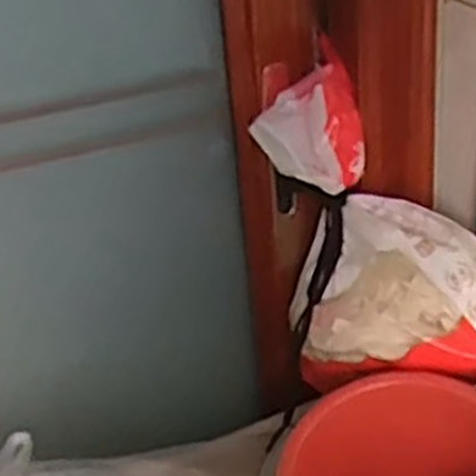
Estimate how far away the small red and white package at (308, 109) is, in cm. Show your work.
Edges: (348, 73), (275, 169)
Actual size: about 10.7 cm
Size in pixels = sqrt((348 - 275)^2 + (169 - 73)^2) = 121 px
Focal length: about 900 px
Distance from the camera = focal length * actual size / size in pixels = 900 * 10.7 / 121 = 79.6 cm
